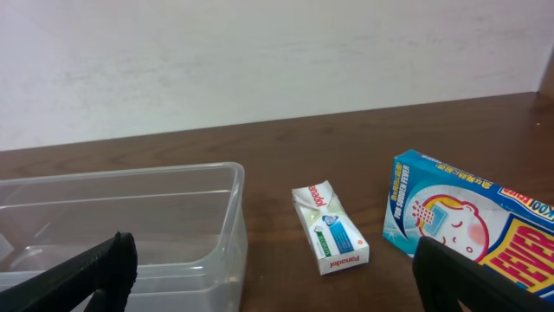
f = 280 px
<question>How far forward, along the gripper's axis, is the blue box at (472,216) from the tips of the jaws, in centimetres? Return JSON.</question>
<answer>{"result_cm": 10.8}</answer>
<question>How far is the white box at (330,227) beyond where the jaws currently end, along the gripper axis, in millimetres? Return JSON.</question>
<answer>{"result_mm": 160}</answer>
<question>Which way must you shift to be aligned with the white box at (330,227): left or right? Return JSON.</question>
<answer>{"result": "right"}</answer>
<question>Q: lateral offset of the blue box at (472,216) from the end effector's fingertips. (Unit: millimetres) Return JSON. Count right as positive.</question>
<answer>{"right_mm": 155}</answer>
